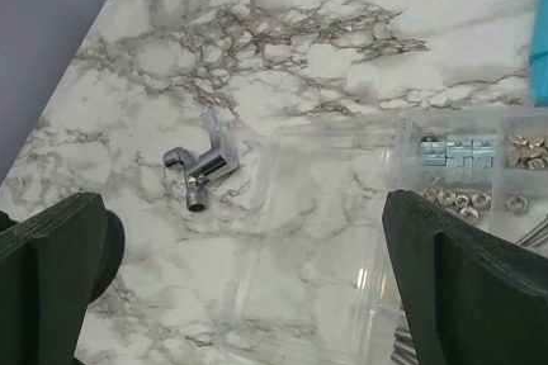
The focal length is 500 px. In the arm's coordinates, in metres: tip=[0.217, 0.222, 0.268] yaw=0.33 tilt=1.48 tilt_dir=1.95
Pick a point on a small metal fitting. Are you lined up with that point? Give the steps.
Small metal fitting: pixel (518, 203)
Going straight down, the gripper lands at: (443, 352)
Gap right in the image ≈ 0.072 m
Gap up in the image ≈ 0.090 m
Image right, in the arm's axes = (cos(yaw), sin(yaw)) = (cos(0.33), sin(0.33)) = (0.946, 0.324)
Image up, in the arm's axes = (-sin(yaw), cos(yaw)) = (-0.324, 0.946)
Move = gap right * image right + gap up * image up = 0.072 * (0.946, 0.324) + 0.090 * (-0.324, 0.946) = (0.039, 0.108) m
New position = tip + move = (0.217, 0.222) + (0.039, 0.108) = (0.256, 0.330) m
Length of the move = sqrt(0.039^2 + 0.108^2) = 0.115 m
Lined up (within 0.02 m)? 0.115 >= 0.02, so no
